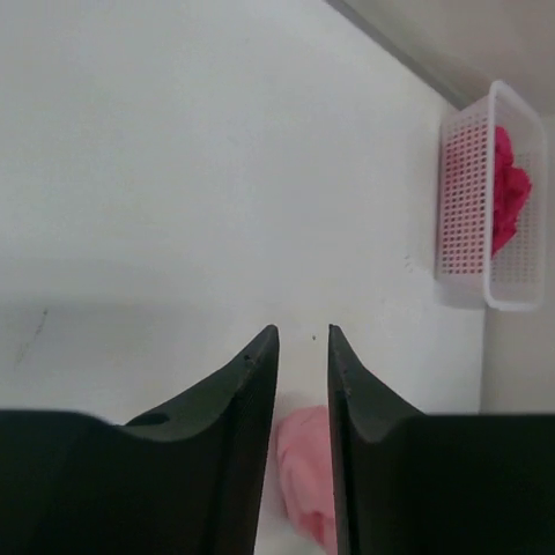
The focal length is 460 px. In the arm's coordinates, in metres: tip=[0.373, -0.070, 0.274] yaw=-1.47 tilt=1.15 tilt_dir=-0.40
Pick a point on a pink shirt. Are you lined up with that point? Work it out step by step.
Pink shirt: pixel (302, 464)
Where the gripper would land if lowered vertically: (46, 314)
Offset right in the image ≈ 0.226 m
Offset up in the image ≈ -0.153 m
Image right, in the arm's axes = (cos(yaw), sin(yaw)) = (cos(-1.47), sin(-1.47)) = (0.101, -0.995)
Image up, in the arm's axes = (-sin(yaw), cos(yaw)) = (0.995, 0.101)
Move = offset right × image right + offset up × image up = 0.226 × (0.101, -0.995) + (-0.153) × (0.995, 0.101) = (-0.129, -0.240) m
New position = tip + move = (0.373, -0.070) + (-0.129, -0.240) = (0.244, -0.310) m
Distance to move = √((-0.129)² + (-0.240)²) = 0.272 m
Lined up (within 0.02 m)? 0.272 ≥ 0.02, so no
